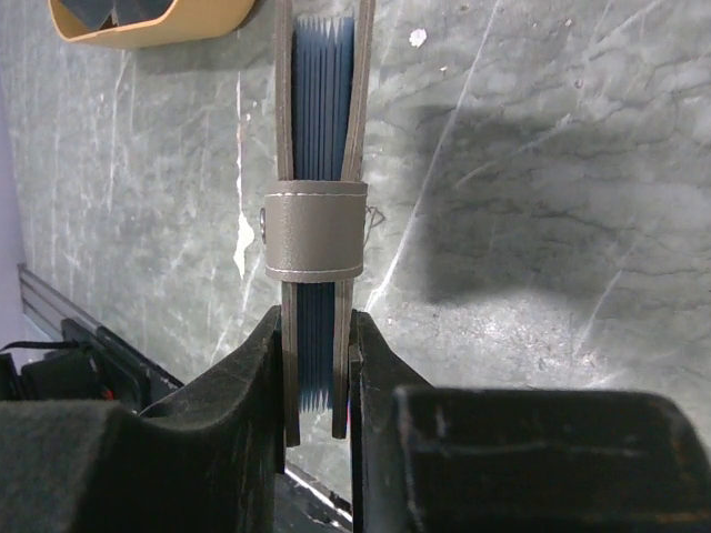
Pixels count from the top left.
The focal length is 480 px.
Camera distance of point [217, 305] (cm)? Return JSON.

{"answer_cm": 31.2}

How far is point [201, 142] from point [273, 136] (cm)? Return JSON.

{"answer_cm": 7.1}

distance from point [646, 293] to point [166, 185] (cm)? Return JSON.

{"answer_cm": 29.7}

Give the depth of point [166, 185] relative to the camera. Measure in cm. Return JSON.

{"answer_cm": 33.3}

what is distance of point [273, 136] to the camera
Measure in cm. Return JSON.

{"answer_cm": 24.6}

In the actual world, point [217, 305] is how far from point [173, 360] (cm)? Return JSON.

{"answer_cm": 8.9}

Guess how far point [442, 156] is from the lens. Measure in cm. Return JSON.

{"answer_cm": 18.2}

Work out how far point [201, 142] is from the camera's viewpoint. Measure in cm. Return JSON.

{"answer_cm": 29.3}

